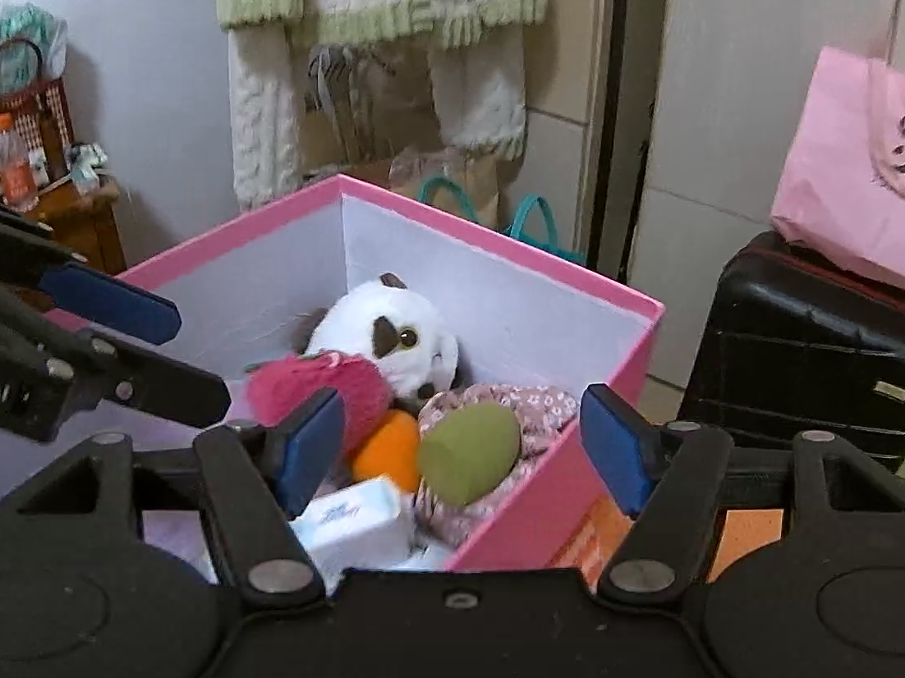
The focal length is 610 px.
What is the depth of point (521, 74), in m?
1.170
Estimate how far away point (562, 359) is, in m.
0.300
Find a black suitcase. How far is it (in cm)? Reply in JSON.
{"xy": [806, 343], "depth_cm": 68.9}
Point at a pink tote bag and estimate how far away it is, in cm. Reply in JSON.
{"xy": [902, 172], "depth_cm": 62.3}
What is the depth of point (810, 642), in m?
0.040
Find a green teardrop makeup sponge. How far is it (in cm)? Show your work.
Pixel: (472, 446)
Edges: (425, 480), (518, 423)
Apparent span = sqrt((518 - 425)**2 + (480 - 423)**2) = 109 px
Actual span ~ 4.9 cm
Depth = focal length * actual span / apparent span = 610 * 4.9 / 109 = 27.4 cm
